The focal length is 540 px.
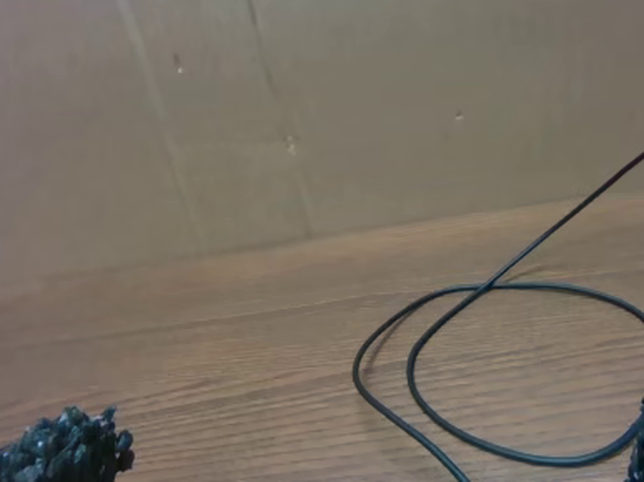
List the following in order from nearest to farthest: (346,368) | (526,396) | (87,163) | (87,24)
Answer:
(526,396)
(346,368)
(87,24)
(87,163)

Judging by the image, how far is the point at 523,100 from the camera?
555 millimetres

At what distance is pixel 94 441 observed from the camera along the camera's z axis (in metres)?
0.09

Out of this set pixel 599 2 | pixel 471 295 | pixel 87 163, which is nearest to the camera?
pixel 471 295

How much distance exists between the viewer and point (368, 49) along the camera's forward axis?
0.57m

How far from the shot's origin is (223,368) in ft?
1.52

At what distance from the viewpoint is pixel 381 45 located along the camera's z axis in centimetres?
56.2

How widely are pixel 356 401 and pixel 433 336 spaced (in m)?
0.09

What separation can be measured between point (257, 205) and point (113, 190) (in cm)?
18.2

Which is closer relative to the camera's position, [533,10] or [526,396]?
[526,396]

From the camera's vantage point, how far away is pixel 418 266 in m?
0.53

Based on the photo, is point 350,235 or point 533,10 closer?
point 533,10

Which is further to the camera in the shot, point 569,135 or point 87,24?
point 87,24

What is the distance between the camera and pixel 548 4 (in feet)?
1.68

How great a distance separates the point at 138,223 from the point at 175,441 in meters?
0.38

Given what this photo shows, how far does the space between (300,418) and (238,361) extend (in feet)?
0.34

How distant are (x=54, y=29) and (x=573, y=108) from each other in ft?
1.88

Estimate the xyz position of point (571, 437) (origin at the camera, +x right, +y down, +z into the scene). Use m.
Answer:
(0.146, 0.116, 0.301)

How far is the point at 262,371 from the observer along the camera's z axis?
44.4 cm

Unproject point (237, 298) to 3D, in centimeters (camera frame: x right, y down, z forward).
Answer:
(-8.6, 6.0, 57.2)

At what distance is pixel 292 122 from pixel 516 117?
247 mm

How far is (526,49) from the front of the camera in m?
0.53

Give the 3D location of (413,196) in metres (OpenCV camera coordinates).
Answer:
(0.107, -0.051, 0.622)
